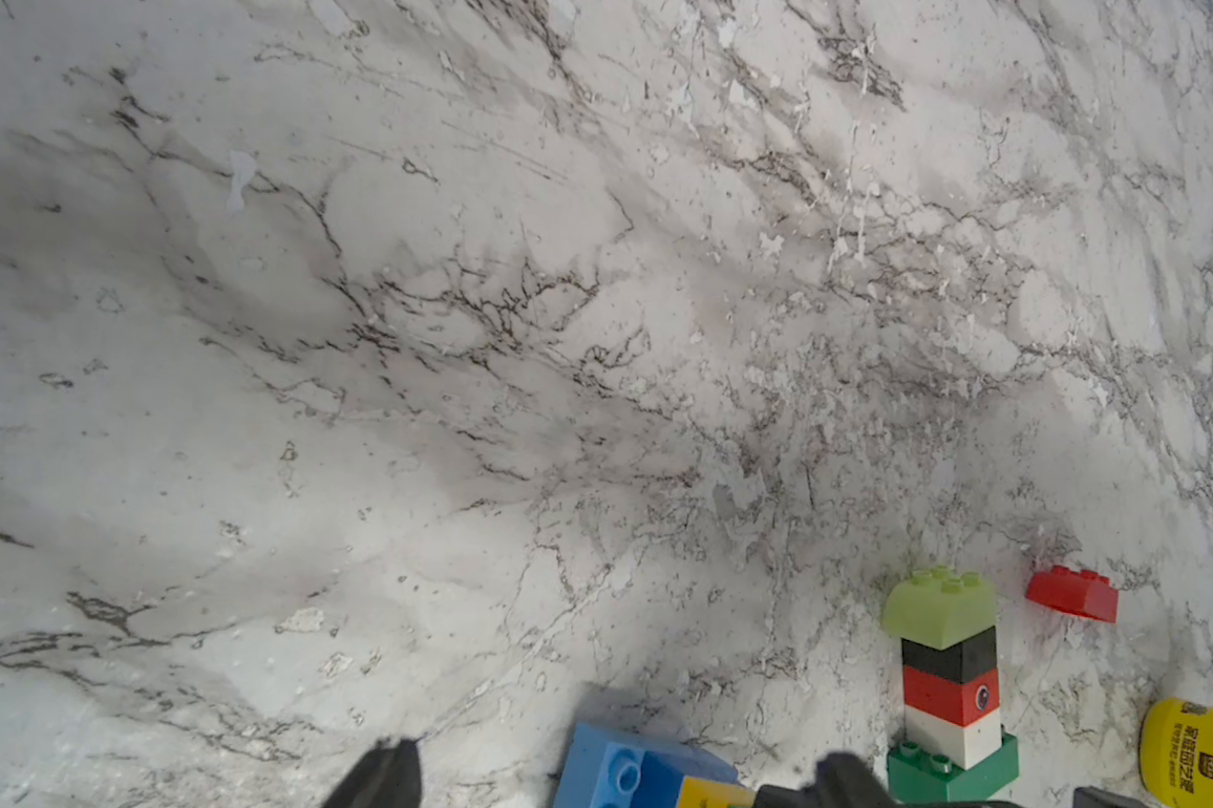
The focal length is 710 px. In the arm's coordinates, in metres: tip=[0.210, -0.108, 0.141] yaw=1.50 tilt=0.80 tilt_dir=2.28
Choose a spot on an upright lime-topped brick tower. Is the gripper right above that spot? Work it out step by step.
Upright lime-topped brick tower: at (943, 683)
Where the gripper would land: (330, 589)
Gap right in the image ≈ 0.276 m
Gap up in the image ≈ -0.072 m
Image right, in the arm's axes = (cos(yaw), sin(yaw)) = (cos(1.50), sin(1.50)) = (0.071, 0.997)
Image up, in the arm's axes = (-sin(yaw), cos(yaw)) = (-0.997, 0.071)
Move = gap right * image right + gap up * image up = 0.276 * (0.071, 0.997) + (-0.072) * (-0.997, 0.071) = (0.091, 0.270) m
Target = tip + move = (0.210, -0.108) + (0.091, 0.270) = (0.301, 0.162) m
Distance to move = sqrt(0.091^2 + 0.270^2) = 0.285 m
Lined up (within 0.02 m)? 0.285 >= 0.02, so no
